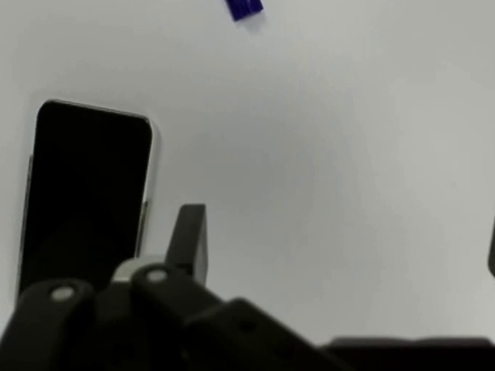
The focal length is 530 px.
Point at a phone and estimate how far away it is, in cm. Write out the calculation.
Location: (90, 168)
Endpoints: (26, 196), (145, 212)
Apparent size = √((145 − 26)² + (212 − 196)²) = 120 px
True size ≈ 7.5 cm
Depth = focal length × true size / apparent size = 530 × 7.5 / 120 = 33.1 cm
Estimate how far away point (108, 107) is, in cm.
33.2
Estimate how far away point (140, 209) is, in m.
0.337
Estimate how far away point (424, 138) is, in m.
0.337
